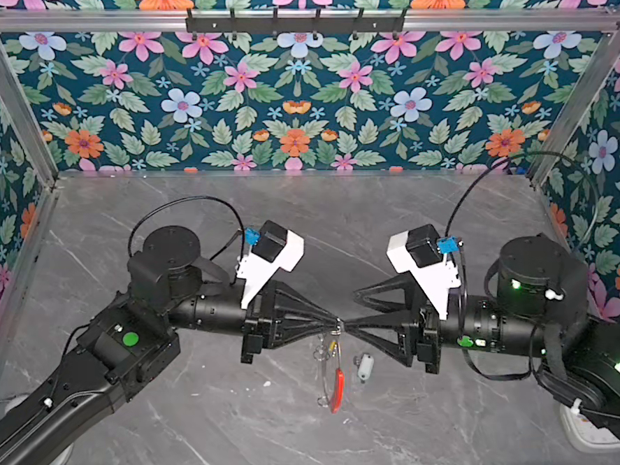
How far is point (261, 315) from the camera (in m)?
0.522
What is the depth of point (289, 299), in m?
0.554
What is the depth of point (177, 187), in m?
1.215
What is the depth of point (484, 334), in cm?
50.7
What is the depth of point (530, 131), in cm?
117.6
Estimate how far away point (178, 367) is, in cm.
92.6
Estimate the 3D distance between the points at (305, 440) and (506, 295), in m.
0.505
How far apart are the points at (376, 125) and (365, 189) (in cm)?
15.0
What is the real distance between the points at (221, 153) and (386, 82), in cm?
41.3
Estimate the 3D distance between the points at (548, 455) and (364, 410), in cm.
30.0
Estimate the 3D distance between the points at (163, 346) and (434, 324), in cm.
27.1
